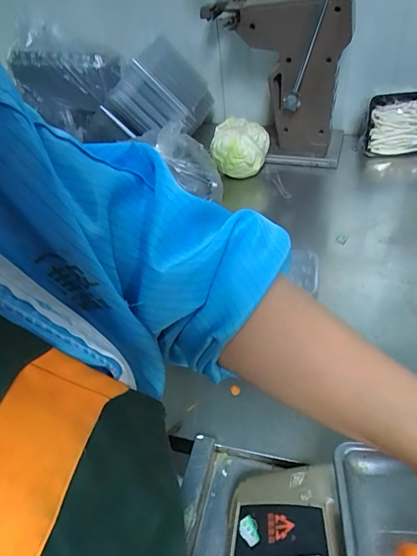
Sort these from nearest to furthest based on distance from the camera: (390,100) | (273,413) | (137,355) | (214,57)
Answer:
(137,355), (273,413), (390,100), (214,57)

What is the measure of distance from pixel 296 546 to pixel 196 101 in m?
0.854

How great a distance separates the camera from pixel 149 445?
25.5cm

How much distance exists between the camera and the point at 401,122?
85.1 cm

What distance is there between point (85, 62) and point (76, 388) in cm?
89.1

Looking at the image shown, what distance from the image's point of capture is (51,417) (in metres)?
0.195

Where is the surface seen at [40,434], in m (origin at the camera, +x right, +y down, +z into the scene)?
(-0.075, 0.070, 0.189)

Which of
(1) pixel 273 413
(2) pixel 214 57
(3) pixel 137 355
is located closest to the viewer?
(3) pixel 137 355

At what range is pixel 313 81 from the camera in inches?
31.25

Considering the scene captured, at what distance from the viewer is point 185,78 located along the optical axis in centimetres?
93.6

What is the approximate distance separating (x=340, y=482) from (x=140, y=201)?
27.6 cm

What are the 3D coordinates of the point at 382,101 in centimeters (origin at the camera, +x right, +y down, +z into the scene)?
(36.4, -36.9, 86.3)

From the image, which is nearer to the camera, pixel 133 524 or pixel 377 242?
pixel 133 524

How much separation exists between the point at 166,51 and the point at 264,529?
94.2 centimetres

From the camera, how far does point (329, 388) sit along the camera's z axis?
0.753 ft

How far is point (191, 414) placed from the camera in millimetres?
517

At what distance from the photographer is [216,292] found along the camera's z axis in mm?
252

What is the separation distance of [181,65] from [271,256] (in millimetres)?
847

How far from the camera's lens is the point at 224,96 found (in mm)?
995

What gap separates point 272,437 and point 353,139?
2.286ft

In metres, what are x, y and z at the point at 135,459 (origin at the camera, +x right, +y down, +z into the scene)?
(-0.041, 0.103, 0.239)

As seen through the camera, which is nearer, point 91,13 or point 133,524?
point 133,524

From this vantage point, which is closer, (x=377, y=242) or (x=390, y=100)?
(x=377, y=242)
